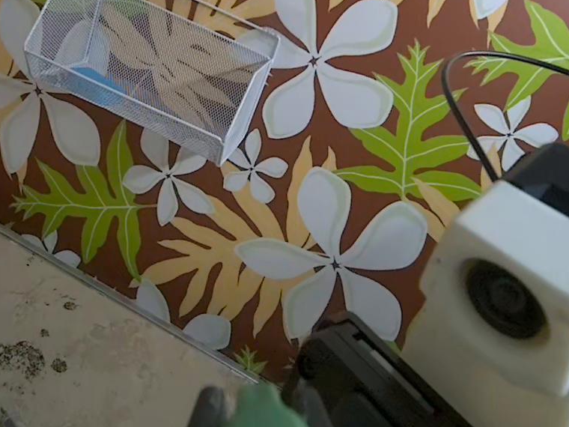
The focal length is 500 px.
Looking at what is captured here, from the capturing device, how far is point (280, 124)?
0.687 meters

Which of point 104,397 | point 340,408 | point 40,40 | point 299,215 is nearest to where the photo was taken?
point 340,408

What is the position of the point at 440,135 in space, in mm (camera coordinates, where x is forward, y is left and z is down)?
(663, -202, -98)

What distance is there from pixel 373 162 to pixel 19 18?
54.7 centimetres

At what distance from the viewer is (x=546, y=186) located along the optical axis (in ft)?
0.387

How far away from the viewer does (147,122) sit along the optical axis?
0.604m

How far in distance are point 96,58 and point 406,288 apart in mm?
540

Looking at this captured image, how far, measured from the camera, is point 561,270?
0.346ft

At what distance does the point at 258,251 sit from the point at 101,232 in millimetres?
253

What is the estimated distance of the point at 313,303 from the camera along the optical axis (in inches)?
30.84

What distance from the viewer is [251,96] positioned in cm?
61.8

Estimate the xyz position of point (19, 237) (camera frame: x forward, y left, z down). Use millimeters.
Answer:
(781, 418, 31)

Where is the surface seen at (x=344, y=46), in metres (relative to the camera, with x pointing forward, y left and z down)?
(0.636, -0.076, -0.205)

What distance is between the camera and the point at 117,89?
63.0cm

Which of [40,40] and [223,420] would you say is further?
[40,40]

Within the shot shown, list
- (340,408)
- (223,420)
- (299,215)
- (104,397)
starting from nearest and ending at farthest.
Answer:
1. (223,420)
2. (340,408)
3. (104,397)
4. (299,215)

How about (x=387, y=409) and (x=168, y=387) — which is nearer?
(x=387, y=409)

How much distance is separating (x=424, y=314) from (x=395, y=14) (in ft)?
1.767

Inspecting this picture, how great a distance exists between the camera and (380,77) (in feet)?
2.116

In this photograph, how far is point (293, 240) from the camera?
750mm

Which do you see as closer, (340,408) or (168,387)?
(340,408)

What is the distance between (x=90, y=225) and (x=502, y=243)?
0.767 meters

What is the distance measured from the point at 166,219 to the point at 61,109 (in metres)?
0.221
